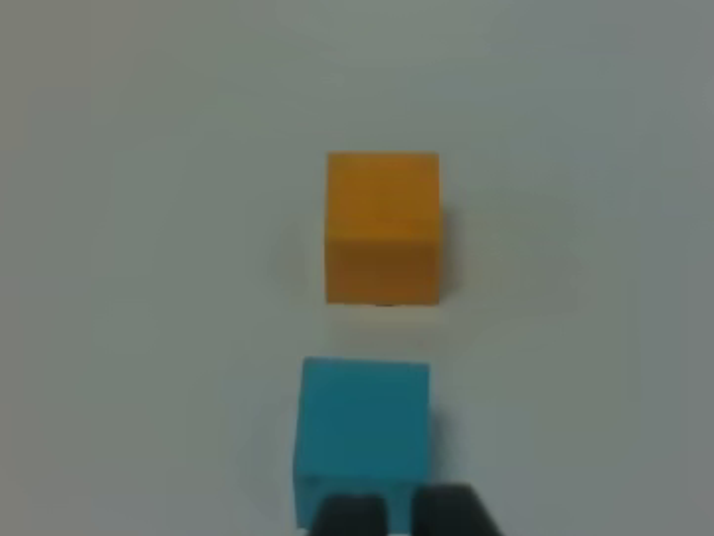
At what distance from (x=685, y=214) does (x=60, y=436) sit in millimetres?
248

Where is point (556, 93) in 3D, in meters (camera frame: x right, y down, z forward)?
(0.084, -0.074, 0.509)

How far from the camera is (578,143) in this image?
49.2cm

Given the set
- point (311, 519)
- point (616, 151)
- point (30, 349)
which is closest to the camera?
point (311, 519)

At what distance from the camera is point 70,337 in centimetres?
43.3

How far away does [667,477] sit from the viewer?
1.316 ft

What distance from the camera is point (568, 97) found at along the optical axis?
507 millimetres

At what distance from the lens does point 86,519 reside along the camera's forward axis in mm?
390

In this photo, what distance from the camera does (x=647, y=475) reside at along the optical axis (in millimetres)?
402

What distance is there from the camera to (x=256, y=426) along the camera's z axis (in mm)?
412

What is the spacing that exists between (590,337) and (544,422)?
1.57 inches

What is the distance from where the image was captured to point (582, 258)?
457 mm

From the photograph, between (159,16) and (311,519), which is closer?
(311,519)

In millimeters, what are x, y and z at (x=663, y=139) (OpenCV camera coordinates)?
(125, -52, 493)

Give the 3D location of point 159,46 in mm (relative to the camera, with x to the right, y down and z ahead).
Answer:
(-86, -97, 525)

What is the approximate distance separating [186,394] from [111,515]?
0.050m

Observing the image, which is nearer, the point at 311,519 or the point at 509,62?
the point at 311,519

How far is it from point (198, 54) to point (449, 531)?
43.9cm

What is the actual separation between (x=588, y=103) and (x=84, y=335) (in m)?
0.227

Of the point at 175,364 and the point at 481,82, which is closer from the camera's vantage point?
the point at 175,364

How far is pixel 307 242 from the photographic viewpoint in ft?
1.510

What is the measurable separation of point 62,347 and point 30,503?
6.1 centimetres

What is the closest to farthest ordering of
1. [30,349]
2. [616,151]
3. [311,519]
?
[311,519]
[30,349]
[616,151]
